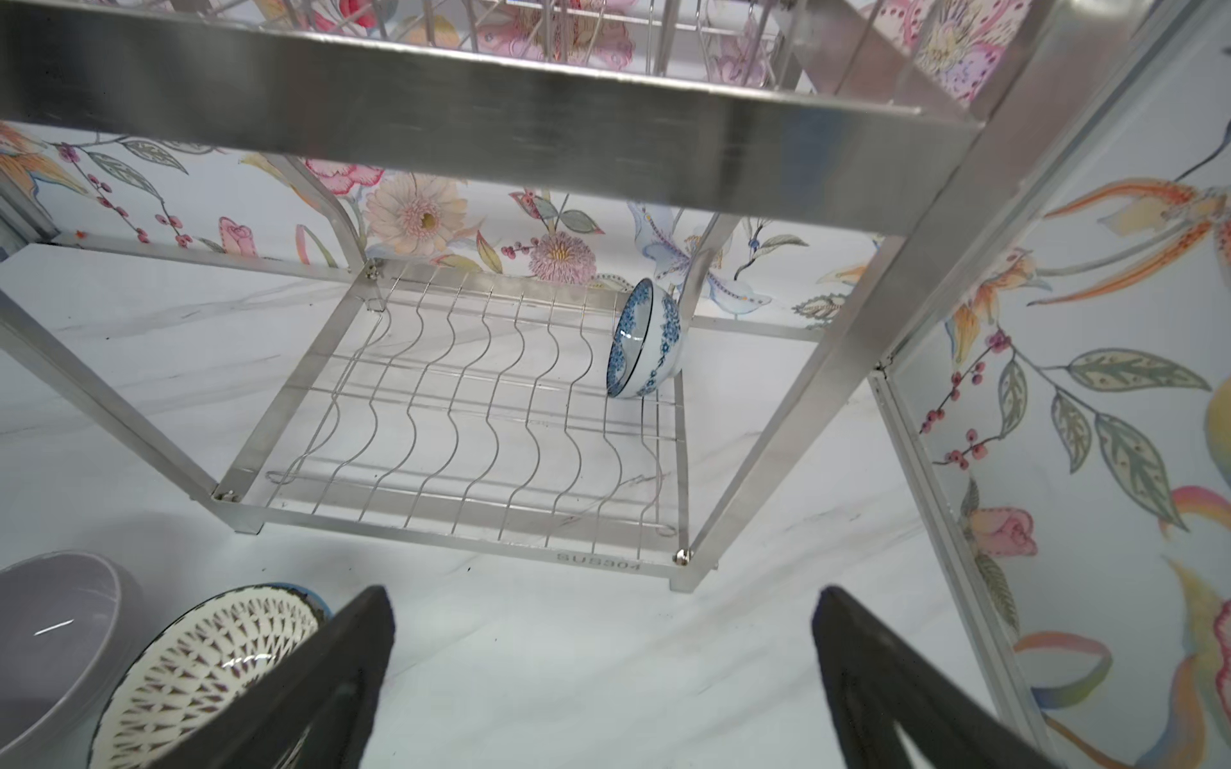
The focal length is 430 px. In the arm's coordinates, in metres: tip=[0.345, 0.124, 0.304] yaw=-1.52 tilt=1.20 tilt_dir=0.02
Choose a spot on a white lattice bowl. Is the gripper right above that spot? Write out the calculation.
White lattice bowl: at (215, 650)
Where the gripper would land: (565, 724)
Error right in the picture ≈ -0.238 m
Error up in the picture ≈ 0.036 m
Picture right, in the arm's axes = (cos(yaw), sin(yaw)) = (cos(-1.52), sin(-1.52)) = (0.051, -0.999)
Picture up, in the arm's axes = (-sin(yaw), cos(yaw)) = (0.999, 0.051)
Move = error right × picture right + error up × picture up = -0.238 × (0.051, -0.999) + 0.036 × (0.999, 0.051) = (0.024, 0.240) m
New position = tip + move = (0.345, 0.124) + (0.024, 0.240) = (0.369, 0.364) m
Length of the move = √(0.024² + 0.240²) = 0.241 m
Lined up (within 0.02 m)? 0.241 ≥ 0.02, so no
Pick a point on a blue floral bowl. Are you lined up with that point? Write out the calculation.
Blue floral bowl: at (643, 359)
Where the gripper would land: (565, 724)
Error right in the picture ≈ 0.058 m
Error up in the picture ≈ 0.231 m
Picture right, in the arm's axes = (cos(yaw), sin(yaw)) = (cos(-1.52), sin(-1.52)) = (0.051, -0.999)
Picture up, in the arm's axes = (-sin(yaw), cos(yaw)) = (0.999, 0.051)
Move = error right × picture right + error up × picture up = 0.058 × (0.051, -0.999) + 0.231 × (0.999, 0.051) = (0.234, -0.046) m
New position = tip + move = (0.345, 0.124) + (0.234, -0.046) = (0.579, 0.078) m
Length of the move = √(0.234² + (-0.046)²) = 0.238 m
Lined up (within 0.02 m)? 0.238 ≥ 0.02, so no
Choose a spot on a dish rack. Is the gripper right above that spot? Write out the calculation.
Dish rack: at (455, 361)
Where the gripper would land: (565, 724)
Error right in the picture ≈ -0.140 m
Error up in the picture ≈ 0.314 m
Picture right, in the arm's axes = (cos(yaw), sin(yaw)) = (cos(-1.52), sin(-1.52)) = (0.051, -0.999)
Picture up, in the arm's axes = (-sin(yaw), cos(yaw)) = (0.999, 0.051)
Move = error right × picture right + error up × picture up = -0.140 × (0.051, -0.999) + 0.314 × (0.999, 0.051) = (0.307, 0.156) m
New position = tip + move = (0.345, 0.124) + (0.307, 0.156) = (0.652, 0.280) m
Length of the move = √(0.307² + 0.156²) = 0.344 m
Lined up (within 0.02 m)? 0.344 ≥ 0.02, so no
